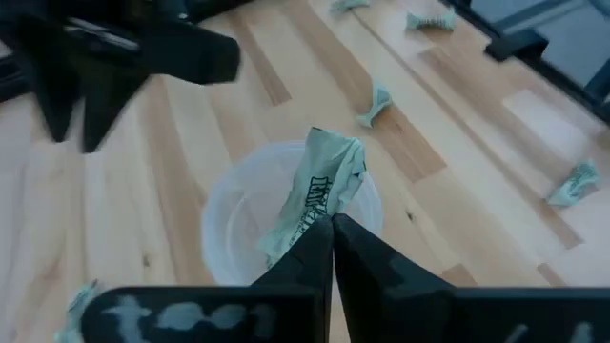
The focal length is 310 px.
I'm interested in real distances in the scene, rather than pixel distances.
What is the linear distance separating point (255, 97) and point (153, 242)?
0.613 feet

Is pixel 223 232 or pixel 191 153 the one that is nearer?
pixel 223 232

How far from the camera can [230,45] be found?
7.23 inches

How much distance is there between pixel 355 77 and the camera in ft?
1.14

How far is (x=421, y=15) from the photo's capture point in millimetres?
385

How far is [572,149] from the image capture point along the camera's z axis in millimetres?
266

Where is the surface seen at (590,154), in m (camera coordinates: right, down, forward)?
(0.242, -0.017, 0.261)

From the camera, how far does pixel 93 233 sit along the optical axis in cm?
29.4

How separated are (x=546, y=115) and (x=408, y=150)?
0.13 meters

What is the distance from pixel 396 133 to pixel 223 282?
21.3cm

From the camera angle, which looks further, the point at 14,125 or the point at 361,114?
the point at 14,125

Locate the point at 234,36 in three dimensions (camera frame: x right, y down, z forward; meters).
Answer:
(-0.099, -0.190, 0.422)

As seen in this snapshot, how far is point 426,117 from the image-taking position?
0.31 metres

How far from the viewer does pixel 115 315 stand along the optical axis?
0.114 feet

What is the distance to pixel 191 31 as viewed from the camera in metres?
0.16

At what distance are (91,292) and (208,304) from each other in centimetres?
29.3

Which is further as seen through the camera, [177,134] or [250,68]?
[250,68]
